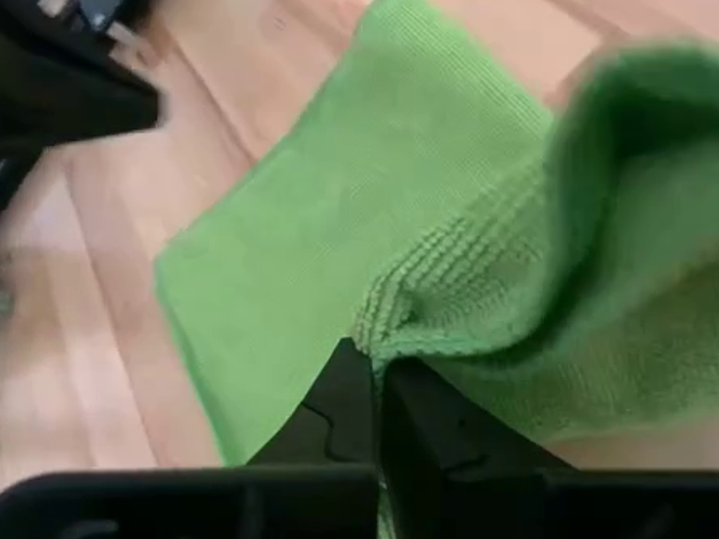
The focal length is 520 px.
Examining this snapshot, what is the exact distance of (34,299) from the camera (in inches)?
14.51

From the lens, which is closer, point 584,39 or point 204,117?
point 584,39

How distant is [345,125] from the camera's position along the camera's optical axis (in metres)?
0.238

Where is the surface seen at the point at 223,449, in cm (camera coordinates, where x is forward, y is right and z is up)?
(23.2, -6.2, -8.2)

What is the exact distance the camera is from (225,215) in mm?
266

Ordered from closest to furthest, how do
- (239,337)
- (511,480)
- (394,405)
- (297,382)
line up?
(511,480)
(394,405)
(297,382)
(239,337)

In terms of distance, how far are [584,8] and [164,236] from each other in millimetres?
236

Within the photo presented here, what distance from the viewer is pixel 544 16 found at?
20.2 centimetres

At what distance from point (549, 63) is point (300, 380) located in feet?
0.515

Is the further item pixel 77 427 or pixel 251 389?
pixel 77 427

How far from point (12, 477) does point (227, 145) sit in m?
0.265

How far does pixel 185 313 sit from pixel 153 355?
3.6cm

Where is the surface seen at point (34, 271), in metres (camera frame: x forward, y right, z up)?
(0.378, -0.245, -0.002)

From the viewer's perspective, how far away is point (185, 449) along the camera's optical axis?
25.1 centimetres

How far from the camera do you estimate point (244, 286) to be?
24.9 cm

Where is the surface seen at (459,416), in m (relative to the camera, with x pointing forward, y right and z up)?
(0.073, 0.014, -0.020)

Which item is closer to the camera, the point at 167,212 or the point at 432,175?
the point at 432,175

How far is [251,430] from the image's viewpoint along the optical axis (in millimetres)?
226

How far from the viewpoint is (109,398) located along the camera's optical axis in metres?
0.293

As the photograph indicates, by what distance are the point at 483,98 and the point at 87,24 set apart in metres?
0.329

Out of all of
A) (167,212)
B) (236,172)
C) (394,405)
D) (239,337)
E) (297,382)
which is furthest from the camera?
(167,212)

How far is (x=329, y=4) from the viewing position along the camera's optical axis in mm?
269

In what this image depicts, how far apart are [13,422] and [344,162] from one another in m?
0.301
